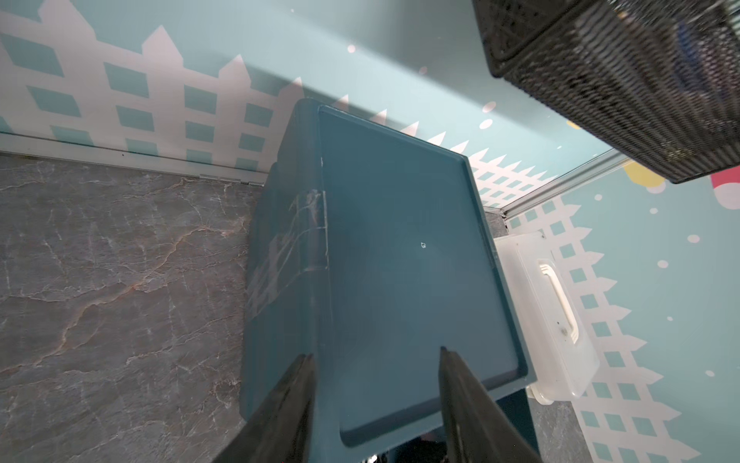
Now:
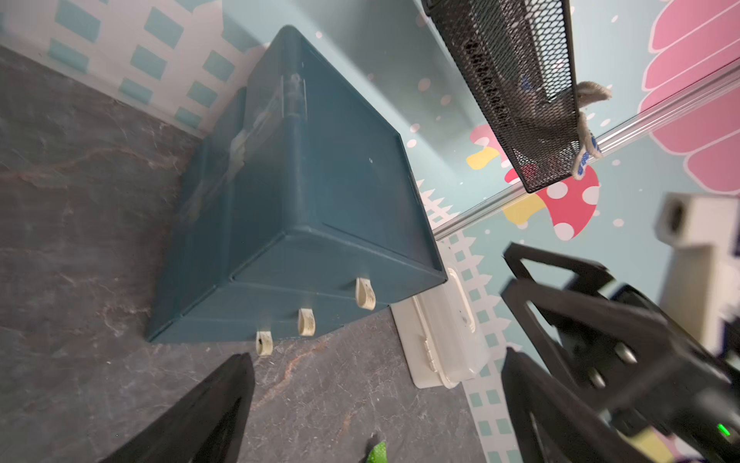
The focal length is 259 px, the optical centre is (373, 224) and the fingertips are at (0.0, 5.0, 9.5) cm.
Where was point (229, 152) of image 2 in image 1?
[269, 260]
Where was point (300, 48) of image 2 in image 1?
[319, 130]
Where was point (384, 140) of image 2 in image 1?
[446, 175]
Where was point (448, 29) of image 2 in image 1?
[532, 80]
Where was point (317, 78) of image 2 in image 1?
[346, 155]
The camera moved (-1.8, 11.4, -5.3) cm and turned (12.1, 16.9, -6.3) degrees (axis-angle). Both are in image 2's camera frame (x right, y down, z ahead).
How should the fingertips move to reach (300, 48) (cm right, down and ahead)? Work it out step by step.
In image 1: (319, 130)
Lens distortion: small
With the camera's turn undone = (319, 130) rotated by (-12.1, -16.9, 6.3) degrees = (246, 172)
Shift in y = 172 - 48 = 124 px
Pixels from centre = 172 - 224 = -52 px
Depth = (focal length * move down - pixels from centre * move ahead) / shift = (259 * 11.4 - (-52) * (-5.3)) / 124 = (2952.6 - 275.6) / 124 = 2677 / 124 = 21.6 cm
Right of the camera: about -6.1 cm
Down from the camera: about -13.8 cm
Offset = (right, down, depth) - fingertips = (-6.1, -13.8, 21.6) - (0.0, 5.0, 9.5) = (-6.1, -18.8, 12.1) cm
Between the fingers? no
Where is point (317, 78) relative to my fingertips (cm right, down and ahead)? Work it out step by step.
In image 1: (346, 155)
Lens distortion: small
With the camera's turn undone = (346, 155) rotated by (-12.1, -16.9, 6.3) degrees = (272, 202)
Shift in y = 202 - 78 = 124 px
Pixels from centre = 202 - 224 = -22 px
Depth = (focal length * move down - pixels from centre * move ahead) / shift = (259 * 11.4 - (-22) * (-5.3)) / 124 = (2952.6 - 116.6) / 124 = 2836 / 124 = 22.9 cm
Right of the camera: about -4.9 cm
Down from the camera: about -12.1 cm
Offset = (right, down, depth) - fingertips = (-4.9, -12.1, 22.9) - (0.0, 5.0, 9.5) = (-4.9, -17.1, 13.4) cm
Between the fingers? no
